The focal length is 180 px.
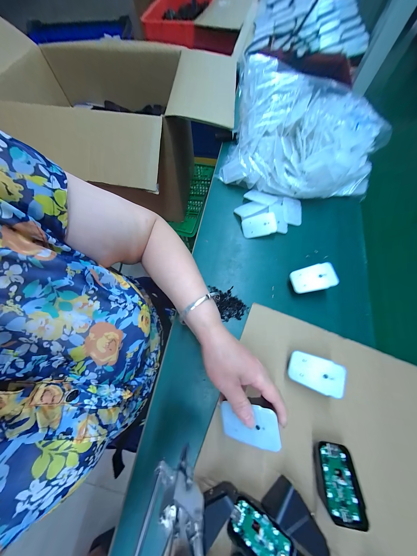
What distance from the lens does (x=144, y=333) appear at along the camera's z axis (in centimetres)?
24.1

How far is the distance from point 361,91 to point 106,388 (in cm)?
79.8

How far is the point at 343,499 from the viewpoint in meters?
0.215

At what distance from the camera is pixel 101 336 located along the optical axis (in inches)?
7.14

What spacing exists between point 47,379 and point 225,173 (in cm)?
47.2

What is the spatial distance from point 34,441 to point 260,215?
439mm

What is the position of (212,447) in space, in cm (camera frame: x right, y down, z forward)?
(0.6, 25.1, 26.5)

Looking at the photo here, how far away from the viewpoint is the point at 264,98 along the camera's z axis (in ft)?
1.241

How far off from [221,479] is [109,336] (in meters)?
0.256

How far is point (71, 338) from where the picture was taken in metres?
0.158

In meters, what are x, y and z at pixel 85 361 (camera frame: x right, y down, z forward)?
(-0.120, 0.082, 0.175)

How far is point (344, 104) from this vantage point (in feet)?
1.183

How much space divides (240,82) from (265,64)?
6.0cm

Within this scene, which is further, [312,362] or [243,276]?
[243,276]

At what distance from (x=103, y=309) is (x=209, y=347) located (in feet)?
0.410

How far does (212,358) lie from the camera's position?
208mm

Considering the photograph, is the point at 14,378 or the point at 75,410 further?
the point at 75,410

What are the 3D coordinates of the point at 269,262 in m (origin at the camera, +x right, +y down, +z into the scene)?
(0.123, -0.031, 0.364)

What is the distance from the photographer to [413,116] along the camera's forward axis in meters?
0.984

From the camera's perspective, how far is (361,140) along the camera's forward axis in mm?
351

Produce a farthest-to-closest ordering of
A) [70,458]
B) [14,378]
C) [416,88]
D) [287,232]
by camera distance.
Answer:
[416,88]
[287,232]
[70,458]
[14,378]

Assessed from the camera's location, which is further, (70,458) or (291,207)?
(291,207)

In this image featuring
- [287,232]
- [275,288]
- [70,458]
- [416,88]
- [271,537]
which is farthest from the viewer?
[416,88]
